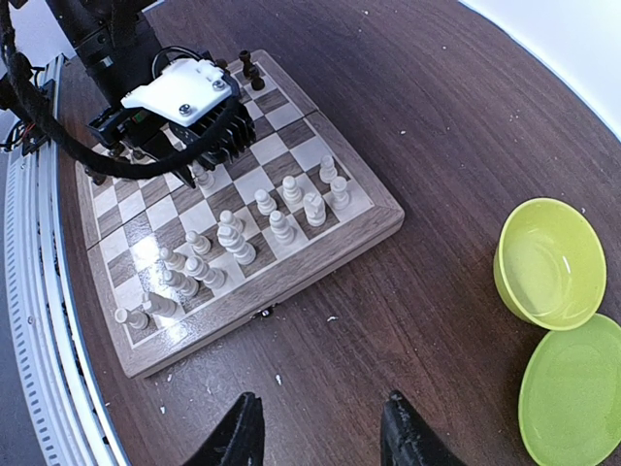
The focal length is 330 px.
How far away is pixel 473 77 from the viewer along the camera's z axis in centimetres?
36.2

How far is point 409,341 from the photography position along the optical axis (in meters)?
0.257

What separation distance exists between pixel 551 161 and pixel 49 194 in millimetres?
654

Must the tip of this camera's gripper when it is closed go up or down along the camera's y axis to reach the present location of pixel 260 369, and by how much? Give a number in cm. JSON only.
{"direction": "down", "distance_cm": 6.3}

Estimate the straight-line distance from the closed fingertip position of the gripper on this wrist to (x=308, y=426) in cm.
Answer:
18.1

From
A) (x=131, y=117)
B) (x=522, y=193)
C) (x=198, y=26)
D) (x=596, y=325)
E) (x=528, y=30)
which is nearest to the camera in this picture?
(x=131, y=117)

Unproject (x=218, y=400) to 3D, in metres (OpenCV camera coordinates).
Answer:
(-0.084, 0.147, 0.252)

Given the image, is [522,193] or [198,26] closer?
[522,193]

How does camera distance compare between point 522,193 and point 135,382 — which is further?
point 522,193

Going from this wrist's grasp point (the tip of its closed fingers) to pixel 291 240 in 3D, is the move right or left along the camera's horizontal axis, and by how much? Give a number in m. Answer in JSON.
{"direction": "left", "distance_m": 0.021}

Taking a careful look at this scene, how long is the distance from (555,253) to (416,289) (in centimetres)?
14.4

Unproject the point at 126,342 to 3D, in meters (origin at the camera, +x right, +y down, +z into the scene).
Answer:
(-0.170, 0.101, 0.252)

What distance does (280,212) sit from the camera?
0.286 meters

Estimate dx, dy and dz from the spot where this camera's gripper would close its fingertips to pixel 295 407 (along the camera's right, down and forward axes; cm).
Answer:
(-1.8, 9.1, 15.3)

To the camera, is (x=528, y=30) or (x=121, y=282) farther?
(x=528, y=30)

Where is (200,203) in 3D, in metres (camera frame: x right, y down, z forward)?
(-0.108, -0.026, 0.297)

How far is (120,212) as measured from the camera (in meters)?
0.304

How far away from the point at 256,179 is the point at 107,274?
177 millimetres

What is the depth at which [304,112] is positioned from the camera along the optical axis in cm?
32.6

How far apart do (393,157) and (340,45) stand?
0.201 m

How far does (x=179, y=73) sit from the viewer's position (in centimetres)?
17.9

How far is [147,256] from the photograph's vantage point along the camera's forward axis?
0.924 ft

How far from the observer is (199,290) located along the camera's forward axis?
265 millimetres

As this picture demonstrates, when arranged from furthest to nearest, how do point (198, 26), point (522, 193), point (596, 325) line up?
point (198, 26) > point (522, 193) > point (596, 325)

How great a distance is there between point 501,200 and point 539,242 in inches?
2.30

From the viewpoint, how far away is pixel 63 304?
0.987ft

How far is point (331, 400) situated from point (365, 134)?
0.261 meters
